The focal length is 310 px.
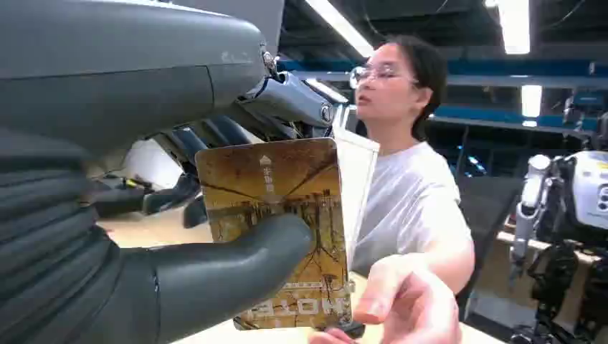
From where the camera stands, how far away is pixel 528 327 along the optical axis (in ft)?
4.954

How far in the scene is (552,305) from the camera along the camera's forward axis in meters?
1.315

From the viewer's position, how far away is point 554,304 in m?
1.310

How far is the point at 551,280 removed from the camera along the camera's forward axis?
1263 mm
